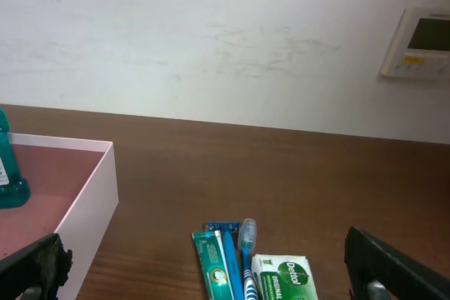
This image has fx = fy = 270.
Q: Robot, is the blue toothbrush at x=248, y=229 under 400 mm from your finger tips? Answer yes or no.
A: Yes
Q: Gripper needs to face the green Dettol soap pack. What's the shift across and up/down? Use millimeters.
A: 82 mm right and 136 mm down
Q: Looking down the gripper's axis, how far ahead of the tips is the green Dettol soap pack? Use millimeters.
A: 109 mm
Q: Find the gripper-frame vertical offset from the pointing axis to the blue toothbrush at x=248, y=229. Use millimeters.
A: 139 mm down
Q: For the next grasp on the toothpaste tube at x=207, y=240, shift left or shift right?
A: Right
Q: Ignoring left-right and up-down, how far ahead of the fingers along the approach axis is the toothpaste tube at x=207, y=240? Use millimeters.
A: 163 mm
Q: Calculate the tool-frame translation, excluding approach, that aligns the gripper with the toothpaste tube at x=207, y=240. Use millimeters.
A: 15 mm right and 149 mm down
